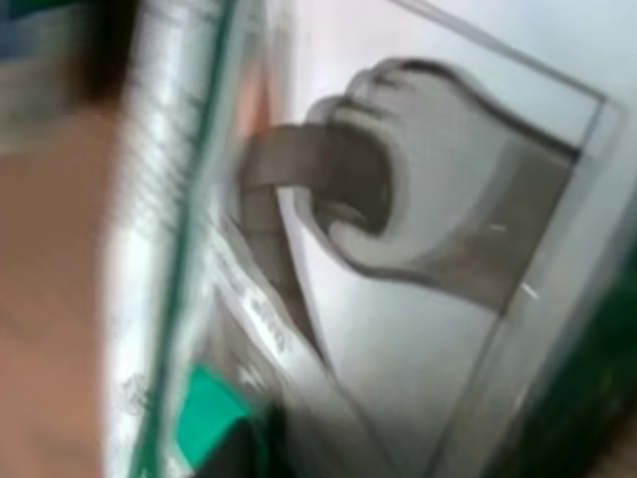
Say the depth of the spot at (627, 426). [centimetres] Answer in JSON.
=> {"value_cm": 12.5}
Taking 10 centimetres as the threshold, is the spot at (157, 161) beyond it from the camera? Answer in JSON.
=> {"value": true}
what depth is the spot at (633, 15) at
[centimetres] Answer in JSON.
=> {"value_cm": 10.2}
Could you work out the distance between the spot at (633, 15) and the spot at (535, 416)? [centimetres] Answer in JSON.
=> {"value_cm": 7.0}
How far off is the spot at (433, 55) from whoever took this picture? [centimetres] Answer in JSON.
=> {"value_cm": 11.8}
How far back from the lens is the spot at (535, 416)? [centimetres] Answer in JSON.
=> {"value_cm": 12.2}
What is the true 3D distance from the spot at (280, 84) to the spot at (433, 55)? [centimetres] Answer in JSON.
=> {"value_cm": 3.4}
